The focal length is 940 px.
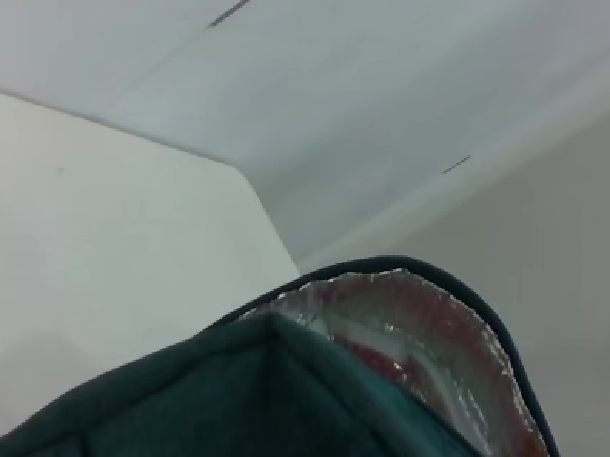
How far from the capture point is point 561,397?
141.9 cm

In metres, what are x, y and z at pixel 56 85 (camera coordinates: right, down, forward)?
(-0.142, -0.082, 0.541)

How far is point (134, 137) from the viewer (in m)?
0.652

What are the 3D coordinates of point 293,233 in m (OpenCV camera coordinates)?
(-0.014, 0.005, 1.113)

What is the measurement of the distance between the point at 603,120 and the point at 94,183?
0.999 metres

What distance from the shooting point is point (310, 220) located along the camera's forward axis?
109.8 centimetres

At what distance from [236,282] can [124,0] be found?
237 millimetres

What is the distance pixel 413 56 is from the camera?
0.787 metres

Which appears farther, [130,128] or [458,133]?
[458,133]

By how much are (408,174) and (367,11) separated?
18.80 inches

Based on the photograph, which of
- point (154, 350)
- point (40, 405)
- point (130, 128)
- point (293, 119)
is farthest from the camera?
point (293, 119)

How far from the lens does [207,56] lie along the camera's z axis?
1.983 feet

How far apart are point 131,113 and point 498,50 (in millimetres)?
395

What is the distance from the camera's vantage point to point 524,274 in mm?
1415

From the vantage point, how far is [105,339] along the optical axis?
0.473m

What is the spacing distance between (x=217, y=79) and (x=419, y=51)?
8.37 inches

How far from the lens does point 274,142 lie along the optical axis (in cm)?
80.9

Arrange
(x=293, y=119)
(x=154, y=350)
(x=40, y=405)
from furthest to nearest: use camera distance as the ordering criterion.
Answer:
(x=293, y=119) > (x=154, y=350) > (x=40, y=405)

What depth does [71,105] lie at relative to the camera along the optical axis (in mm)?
571

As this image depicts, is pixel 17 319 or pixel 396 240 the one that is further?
pixel 396 240

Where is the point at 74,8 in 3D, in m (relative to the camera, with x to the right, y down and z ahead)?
(-0.117, -0.111, 0.482)

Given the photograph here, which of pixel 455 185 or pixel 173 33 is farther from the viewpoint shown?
pixel 455 185

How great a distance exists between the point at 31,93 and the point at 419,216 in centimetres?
89.9
